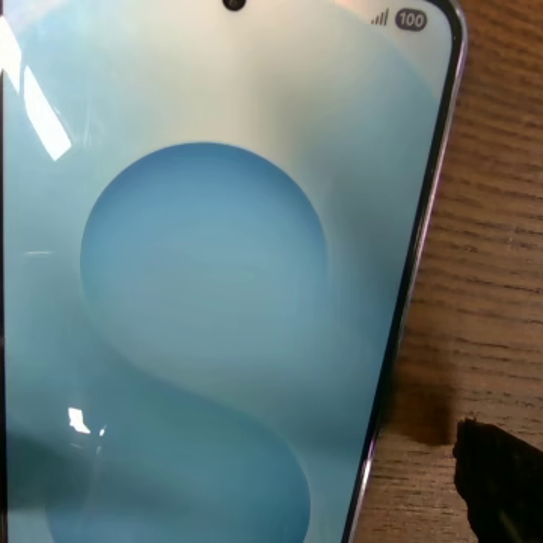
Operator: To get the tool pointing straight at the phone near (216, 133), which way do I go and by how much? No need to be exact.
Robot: left 0.00 meters, up 0.06 meters
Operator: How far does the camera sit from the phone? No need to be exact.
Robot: approx. 0.08 meters
